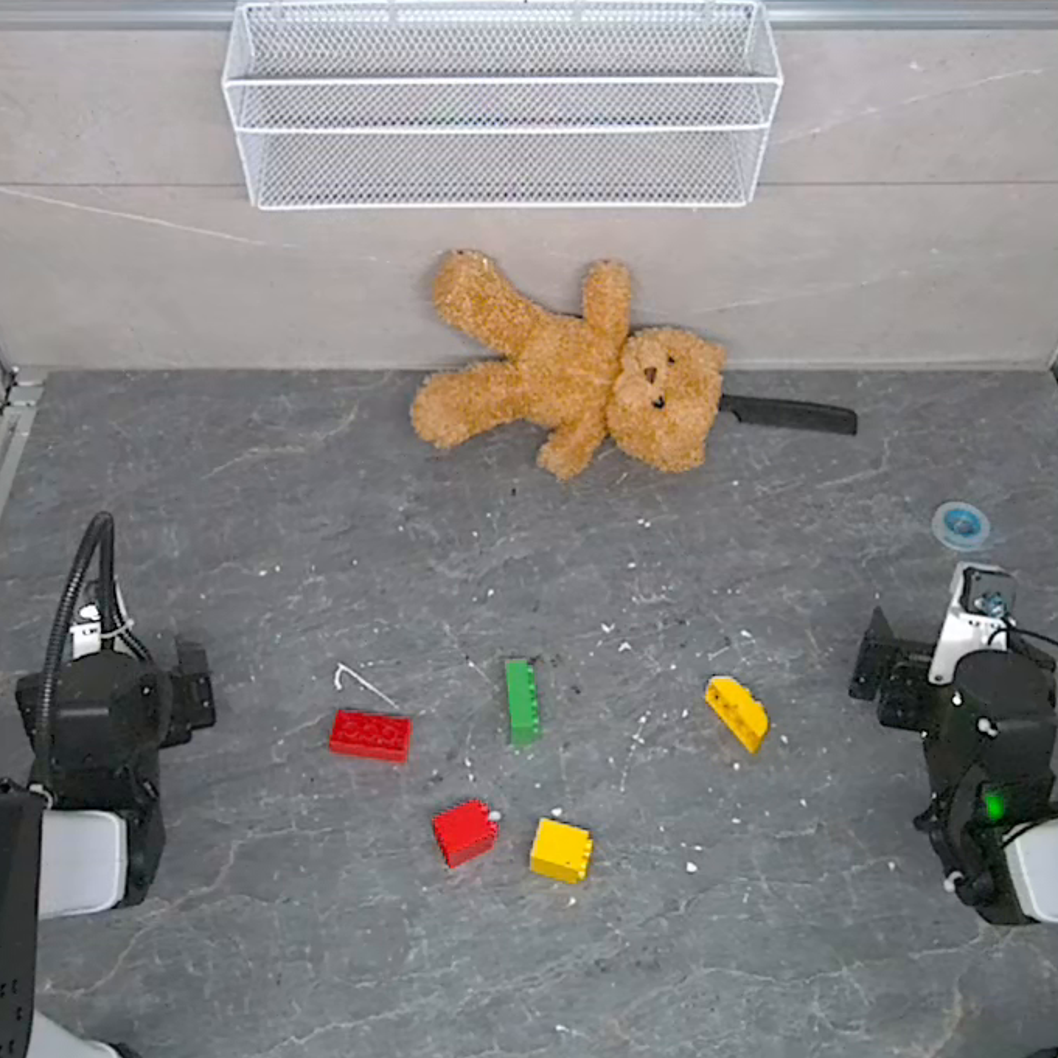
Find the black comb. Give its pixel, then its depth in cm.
(799, 415), 119.6 cm
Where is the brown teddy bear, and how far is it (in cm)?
(589, 378), 113.4 cm
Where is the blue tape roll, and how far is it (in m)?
(960, 527), 1.103 m
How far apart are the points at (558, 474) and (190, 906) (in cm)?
51.7
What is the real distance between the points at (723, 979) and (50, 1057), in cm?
48.4
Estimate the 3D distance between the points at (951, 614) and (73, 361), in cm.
93.4
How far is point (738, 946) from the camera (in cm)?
85.5
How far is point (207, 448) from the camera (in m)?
1.172
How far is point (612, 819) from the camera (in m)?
0.915
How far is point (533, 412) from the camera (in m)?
1.151
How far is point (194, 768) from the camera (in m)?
0.947
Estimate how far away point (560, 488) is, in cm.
113.4
